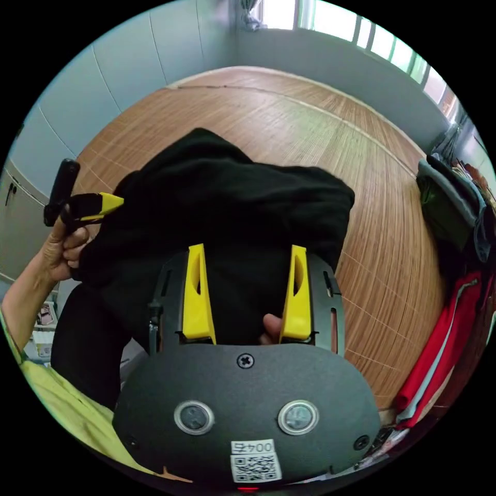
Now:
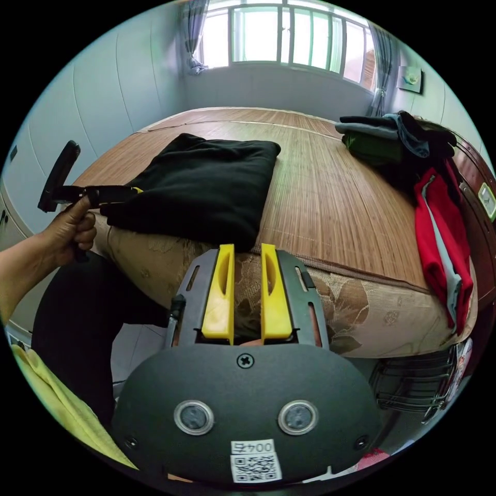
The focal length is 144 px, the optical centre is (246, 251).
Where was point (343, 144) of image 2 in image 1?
[417, 189]
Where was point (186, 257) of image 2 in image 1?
hidden
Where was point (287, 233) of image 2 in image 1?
hidden
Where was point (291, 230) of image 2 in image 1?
hidden
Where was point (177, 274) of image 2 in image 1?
hidden
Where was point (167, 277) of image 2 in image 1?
hidden
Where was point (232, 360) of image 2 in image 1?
on the gripper
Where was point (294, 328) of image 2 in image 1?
on the gripper
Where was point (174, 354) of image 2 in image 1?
on the gripper
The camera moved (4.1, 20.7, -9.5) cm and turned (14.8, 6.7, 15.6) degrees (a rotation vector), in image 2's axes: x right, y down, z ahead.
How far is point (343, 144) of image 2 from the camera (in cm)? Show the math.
Same point in image 1: (417, 189)
Lens distortion: too large to triangulate
Depth by eye: about 48.6 cm
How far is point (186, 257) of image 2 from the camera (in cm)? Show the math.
Same point in image 1: hidden, so can't triangulate
Depth by eye: about 19.5 cm
